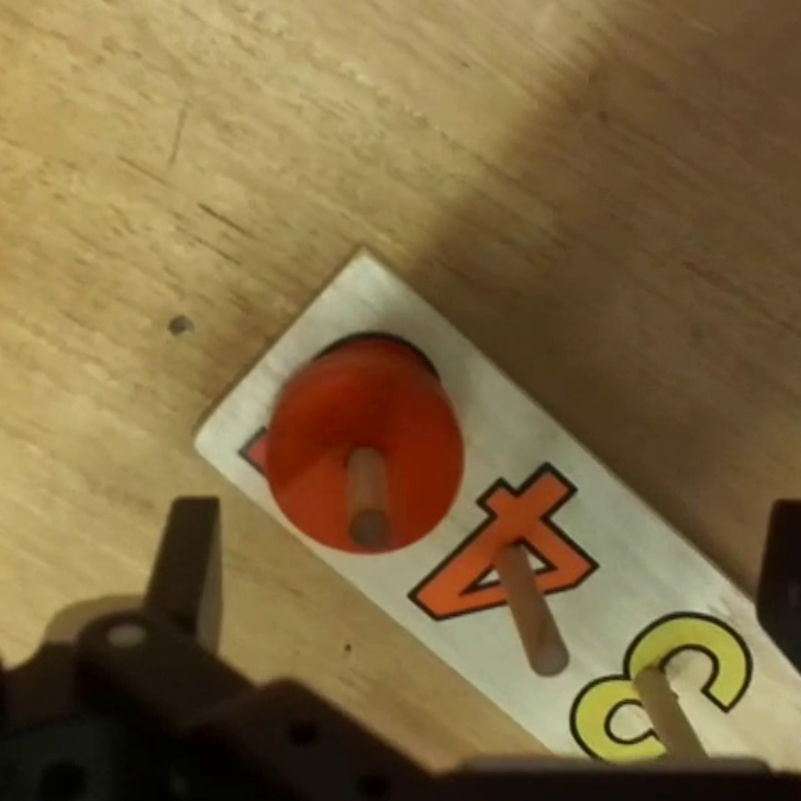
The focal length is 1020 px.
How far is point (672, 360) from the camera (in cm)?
20.7
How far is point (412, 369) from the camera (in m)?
0.196
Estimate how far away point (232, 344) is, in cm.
21.1
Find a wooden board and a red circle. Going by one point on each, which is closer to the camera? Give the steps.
Wooden board: at (648, 608), depth ≈ 22.1 cm
Red circle: at (364, 400), depth ≈ 19.2 cm
Comparison: 19.2 < 22.1
Closer: red circle
